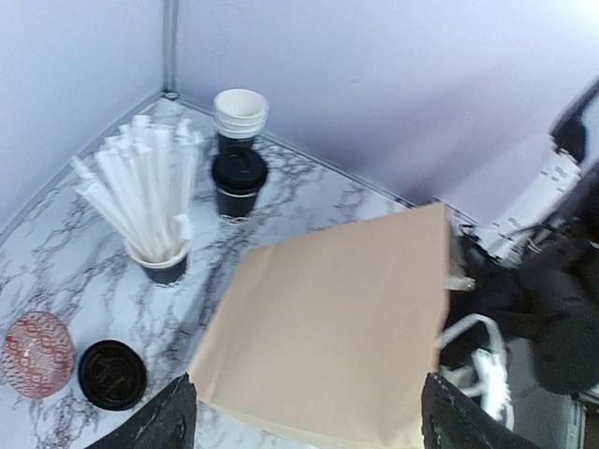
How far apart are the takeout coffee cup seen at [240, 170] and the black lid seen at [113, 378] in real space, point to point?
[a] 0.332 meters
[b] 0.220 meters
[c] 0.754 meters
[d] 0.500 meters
[a]
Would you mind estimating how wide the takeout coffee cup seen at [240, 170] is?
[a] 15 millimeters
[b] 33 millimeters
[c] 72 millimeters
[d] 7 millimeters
[c]
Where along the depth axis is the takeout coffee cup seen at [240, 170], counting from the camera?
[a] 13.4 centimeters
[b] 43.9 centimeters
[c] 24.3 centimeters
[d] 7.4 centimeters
[b]
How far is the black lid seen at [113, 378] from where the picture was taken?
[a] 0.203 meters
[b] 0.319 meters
[b]
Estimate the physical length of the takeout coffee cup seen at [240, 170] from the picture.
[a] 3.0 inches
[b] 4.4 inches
[b]
